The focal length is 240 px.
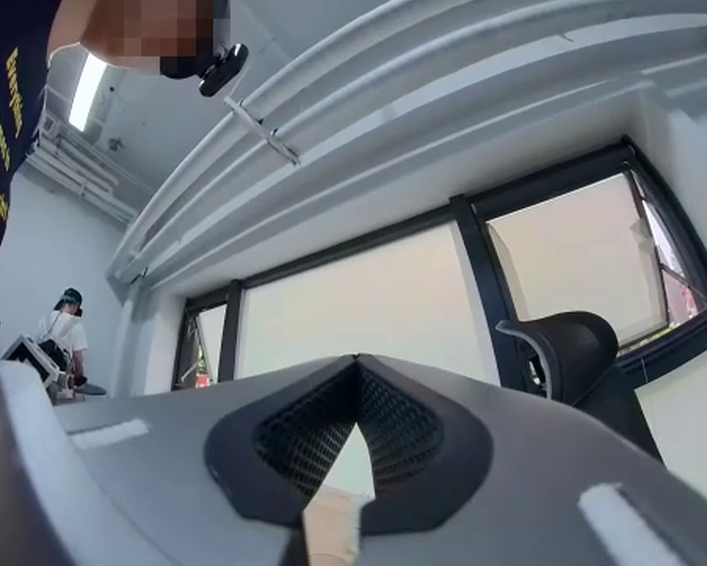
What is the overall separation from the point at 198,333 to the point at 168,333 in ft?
0.952

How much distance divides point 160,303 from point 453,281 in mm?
2546

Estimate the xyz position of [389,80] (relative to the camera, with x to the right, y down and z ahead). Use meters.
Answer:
(0.129, -0.726, 0.665)

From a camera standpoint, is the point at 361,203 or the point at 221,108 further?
the point at 221,108

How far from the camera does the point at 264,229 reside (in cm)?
131.3

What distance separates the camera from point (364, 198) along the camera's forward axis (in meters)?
0.972

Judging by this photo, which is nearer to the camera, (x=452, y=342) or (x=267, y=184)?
(x=452, y=342)

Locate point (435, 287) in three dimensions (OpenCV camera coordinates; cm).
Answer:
(36.4, 2.7, 103.8)

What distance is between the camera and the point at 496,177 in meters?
0.876

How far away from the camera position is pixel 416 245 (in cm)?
114.9

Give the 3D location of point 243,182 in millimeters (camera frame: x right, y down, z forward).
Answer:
(-579, -506, 1104)

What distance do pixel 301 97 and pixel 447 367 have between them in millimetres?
1254

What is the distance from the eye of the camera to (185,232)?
58.60 inches

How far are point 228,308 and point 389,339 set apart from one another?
1.297 metres

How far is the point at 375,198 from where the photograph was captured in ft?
3.203

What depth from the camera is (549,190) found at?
792 mm

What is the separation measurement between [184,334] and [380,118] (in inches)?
98.64

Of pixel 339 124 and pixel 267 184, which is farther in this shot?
pixel 267 184

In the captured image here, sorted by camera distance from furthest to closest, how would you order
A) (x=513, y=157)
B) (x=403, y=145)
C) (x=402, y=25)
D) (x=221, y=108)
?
(x=221, y=108), (x=403, y=145), (x=513, y=157), (x=402, y=25)

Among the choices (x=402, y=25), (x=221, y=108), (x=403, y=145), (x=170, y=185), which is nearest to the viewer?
(x=402, y=25)

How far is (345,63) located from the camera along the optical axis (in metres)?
0.660

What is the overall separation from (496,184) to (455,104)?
40.2 cm

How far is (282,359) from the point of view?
138.0 cm
